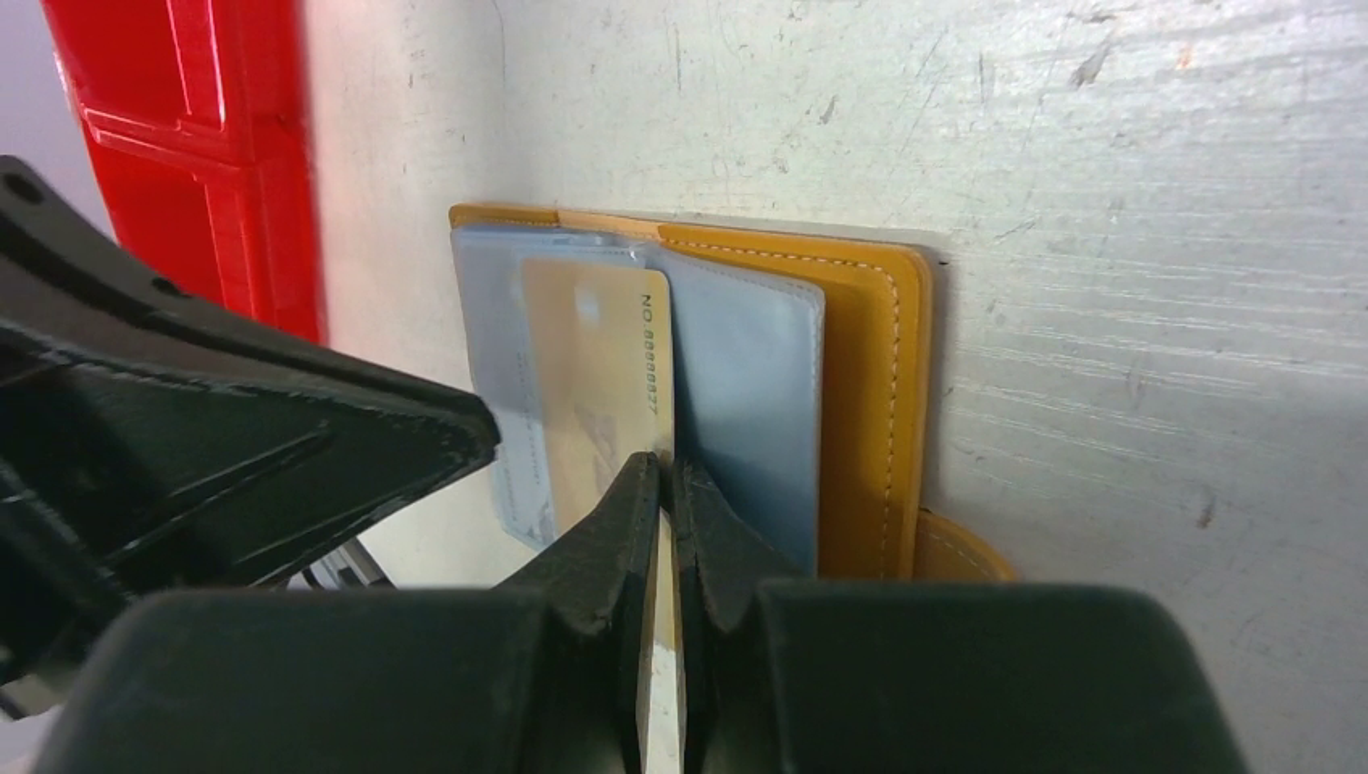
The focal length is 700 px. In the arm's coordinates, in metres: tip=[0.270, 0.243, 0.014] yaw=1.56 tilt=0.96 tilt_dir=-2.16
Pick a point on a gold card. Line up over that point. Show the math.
Gold card: at (589, 371)
Going straight down, the gripper lands at: (696, 457)
Offset right in the picture ~ -0.025 m
Offset up in the picture ~ 0.015 m
Picture right, in the arm's axes = (cos(yaw), sin(yaw)) = (cos(1.56), sin(1.56)) = (0.011, 1.000)
Picture up, in the arm's axes = (-sin(yaw), cos(yaw)) = (-1.000, 0.011)
Move = offset right * picture right + offset up * picture up = -0.025 * (0.011, 1.000) + 0.015 * (-1.000, 0.011) = (-0.015, -0.025) m
Target = tip + move = (0.270, 0.243) + (-0.015, -0.025) = (0.255, 0.218) m
Length of the move = sqrt((-0.015)**2 + (-0.025)**2) = 0.029 m
Lined up already (within 0.02 m)? 0.029 >= 0.02, so no
